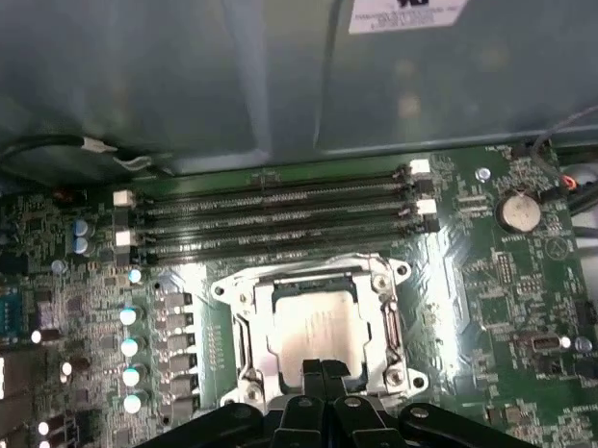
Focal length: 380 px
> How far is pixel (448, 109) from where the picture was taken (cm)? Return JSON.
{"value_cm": 16.5}
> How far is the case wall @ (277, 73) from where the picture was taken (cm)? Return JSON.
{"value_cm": 12.4}
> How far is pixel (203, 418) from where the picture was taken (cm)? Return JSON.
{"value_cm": 10.6}
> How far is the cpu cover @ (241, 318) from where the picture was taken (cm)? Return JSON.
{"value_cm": 18.8}
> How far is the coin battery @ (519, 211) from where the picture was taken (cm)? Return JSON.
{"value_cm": 19.9}
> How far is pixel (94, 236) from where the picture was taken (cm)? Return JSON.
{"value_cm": 19.8}
